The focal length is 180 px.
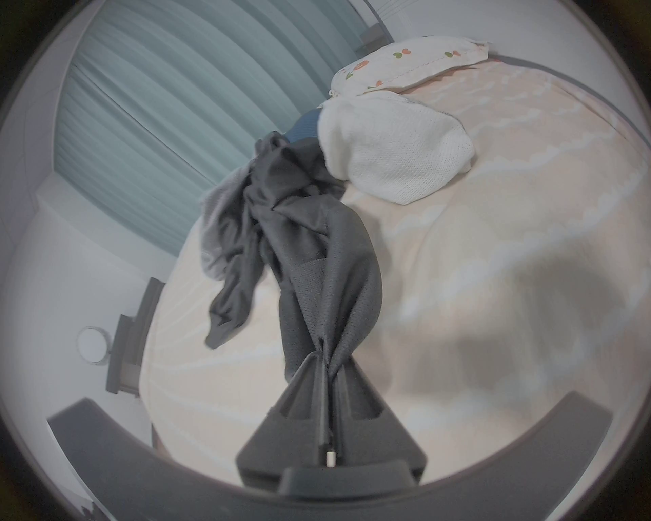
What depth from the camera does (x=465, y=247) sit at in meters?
0.10

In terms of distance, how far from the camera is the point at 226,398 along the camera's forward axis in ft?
0.57

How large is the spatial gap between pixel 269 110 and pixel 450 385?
1521mm

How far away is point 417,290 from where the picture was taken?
4.42 inches

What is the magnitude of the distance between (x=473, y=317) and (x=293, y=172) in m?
0.22

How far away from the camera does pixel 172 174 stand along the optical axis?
122.0 centimetres

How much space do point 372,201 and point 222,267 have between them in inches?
11.88

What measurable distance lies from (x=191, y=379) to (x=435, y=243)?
17.13 inches

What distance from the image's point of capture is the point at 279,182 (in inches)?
7.62

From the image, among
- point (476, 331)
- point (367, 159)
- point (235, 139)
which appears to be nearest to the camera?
point (476, 331)

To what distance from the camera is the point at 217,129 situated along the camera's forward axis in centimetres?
101.5

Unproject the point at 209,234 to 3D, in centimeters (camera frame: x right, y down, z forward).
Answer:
(-22.6, -5.2, 30.2)

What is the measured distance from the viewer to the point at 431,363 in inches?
3.46

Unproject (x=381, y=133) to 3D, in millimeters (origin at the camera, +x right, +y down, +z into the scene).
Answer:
(51, -113, 131)

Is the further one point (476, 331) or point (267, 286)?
point (267, 286)

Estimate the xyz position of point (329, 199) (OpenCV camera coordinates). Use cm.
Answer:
(0.5, -6.0, 16.7)

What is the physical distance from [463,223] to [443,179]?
46 mm

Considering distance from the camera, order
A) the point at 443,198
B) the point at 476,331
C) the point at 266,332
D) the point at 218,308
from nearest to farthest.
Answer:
the point at 476,331 → the point at 443,198 → the point at 266,332 → the point at 218,308

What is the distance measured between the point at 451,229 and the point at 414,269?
0.144 feet

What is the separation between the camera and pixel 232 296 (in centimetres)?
23.8

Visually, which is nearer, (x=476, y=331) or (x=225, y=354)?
(x=476, y=331)

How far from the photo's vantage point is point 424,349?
0.09 metres

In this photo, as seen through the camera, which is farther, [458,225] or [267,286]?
[267,286]
